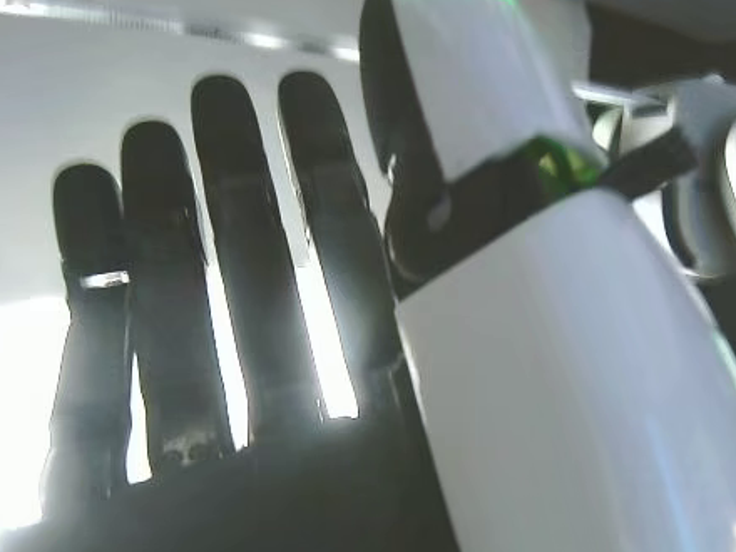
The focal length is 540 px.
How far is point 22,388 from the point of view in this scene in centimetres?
30.1

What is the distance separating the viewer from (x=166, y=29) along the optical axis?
12.27 inches

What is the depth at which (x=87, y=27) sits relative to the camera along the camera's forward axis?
29.6 cm

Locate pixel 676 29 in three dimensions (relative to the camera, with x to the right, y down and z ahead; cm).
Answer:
(30.0, -24.1, 52.3)

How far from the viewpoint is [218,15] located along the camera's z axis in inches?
12.69

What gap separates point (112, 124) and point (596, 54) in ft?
1.29

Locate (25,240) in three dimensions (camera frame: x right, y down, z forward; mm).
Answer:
(-180, -19, 294)

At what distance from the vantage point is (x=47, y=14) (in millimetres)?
288

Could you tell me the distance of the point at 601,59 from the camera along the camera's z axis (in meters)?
0.48

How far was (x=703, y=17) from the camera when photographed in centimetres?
49.9

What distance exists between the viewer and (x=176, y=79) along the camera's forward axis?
1.038ft

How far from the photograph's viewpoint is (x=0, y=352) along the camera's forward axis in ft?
0.97

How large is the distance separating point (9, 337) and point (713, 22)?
2.067 ft

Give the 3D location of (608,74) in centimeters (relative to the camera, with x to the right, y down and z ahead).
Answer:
(21.3, -17.9, 48.3)
